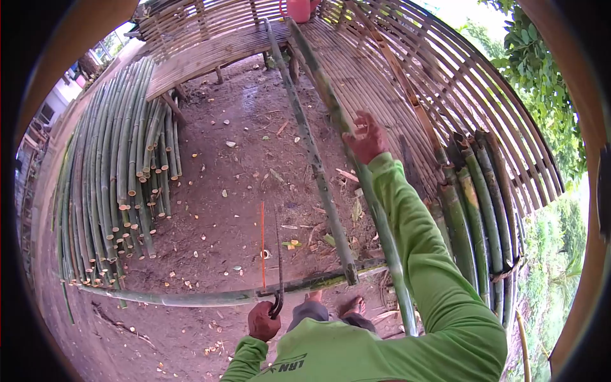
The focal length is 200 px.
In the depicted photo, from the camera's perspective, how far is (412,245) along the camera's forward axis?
12.25 inches

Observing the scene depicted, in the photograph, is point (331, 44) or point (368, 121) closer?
point (368, 121)

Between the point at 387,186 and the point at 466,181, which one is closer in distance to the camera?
the point at 387,186

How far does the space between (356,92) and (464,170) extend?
2.337 ft

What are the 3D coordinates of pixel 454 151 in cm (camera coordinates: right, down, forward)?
(56.4, -15.9, 61.1)

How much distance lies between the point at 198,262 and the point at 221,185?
1.949 feet

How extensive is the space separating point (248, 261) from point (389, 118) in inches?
47.62

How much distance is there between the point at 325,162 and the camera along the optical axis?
1.45 meters

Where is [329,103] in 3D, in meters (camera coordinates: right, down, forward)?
(0.067, -0.324, 0.666)

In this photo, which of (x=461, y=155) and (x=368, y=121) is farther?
(x=461, y=155)

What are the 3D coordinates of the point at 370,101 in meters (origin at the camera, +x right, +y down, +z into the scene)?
(0.321, -0.489, 0.956)

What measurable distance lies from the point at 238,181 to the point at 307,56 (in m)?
1.00

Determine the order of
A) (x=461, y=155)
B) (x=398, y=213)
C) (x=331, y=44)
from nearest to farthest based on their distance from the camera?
(x=398, y=213) → (x=461, y=155) → (x=331, y=44)

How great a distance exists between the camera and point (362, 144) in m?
0.39

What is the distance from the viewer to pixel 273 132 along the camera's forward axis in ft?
5.00

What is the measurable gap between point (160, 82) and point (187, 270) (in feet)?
4.80

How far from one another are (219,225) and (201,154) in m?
0.63

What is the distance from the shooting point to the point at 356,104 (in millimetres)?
948

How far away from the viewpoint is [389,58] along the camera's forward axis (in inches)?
33.10

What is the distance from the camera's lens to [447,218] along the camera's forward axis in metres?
0.64

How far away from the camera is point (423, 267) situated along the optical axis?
0.29 m

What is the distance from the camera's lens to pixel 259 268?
1192mm

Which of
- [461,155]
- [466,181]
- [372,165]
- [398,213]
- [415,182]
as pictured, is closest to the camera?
[398,213]
